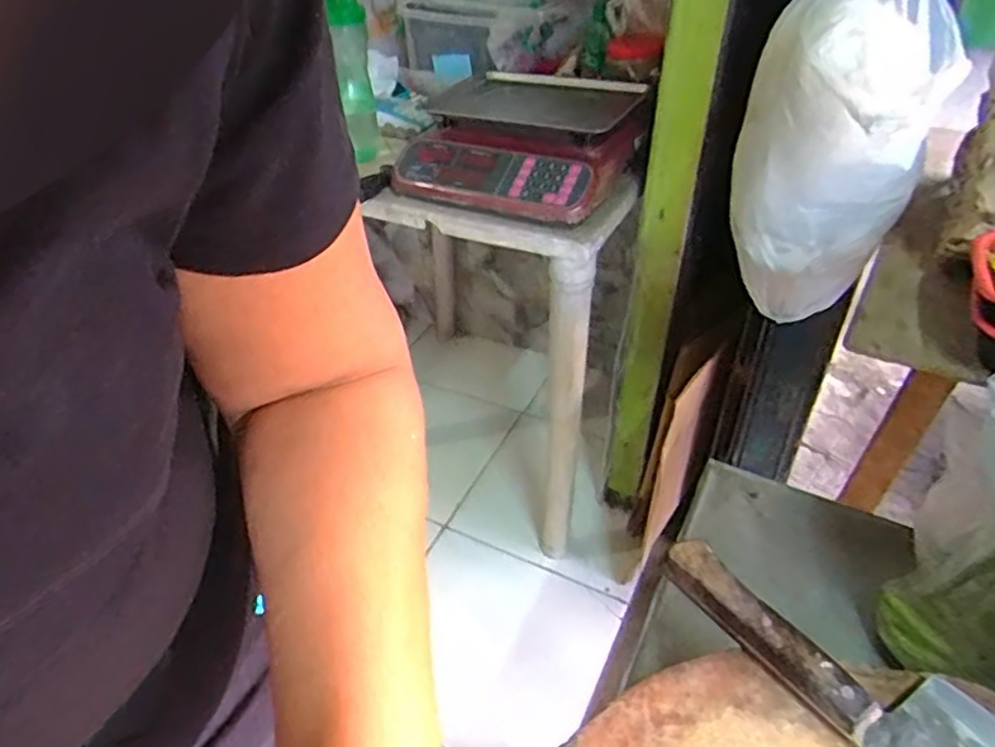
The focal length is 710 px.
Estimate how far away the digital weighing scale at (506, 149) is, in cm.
110.5
